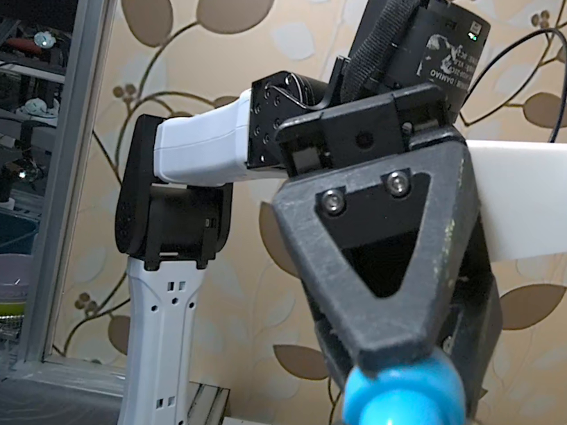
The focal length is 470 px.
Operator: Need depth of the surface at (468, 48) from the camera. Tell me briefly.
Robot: 0.239 meters or so.
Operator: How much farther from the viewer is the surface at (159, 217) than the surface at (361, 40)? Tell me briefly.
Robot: 0.221 meters.
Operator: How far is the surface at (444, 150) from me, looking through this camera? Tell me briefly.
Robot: 0.161 meters or so.
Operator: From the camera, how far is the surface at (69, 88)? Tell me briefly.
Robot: That's 0.774 meters.
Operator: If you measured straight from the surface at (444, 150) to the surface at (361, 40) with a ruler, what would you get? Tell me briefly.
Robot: Best guess: 0.136 meters.
